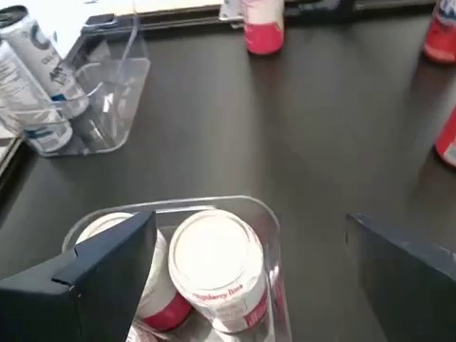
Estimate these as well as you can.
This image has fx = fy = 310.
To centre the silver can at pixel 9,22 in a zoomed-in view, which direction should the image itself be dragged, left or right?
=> Right.
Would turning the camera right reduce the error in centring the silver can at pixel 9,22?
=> No.
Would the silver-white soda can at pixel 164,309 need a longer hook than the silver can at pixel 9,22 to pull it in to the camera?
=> No.
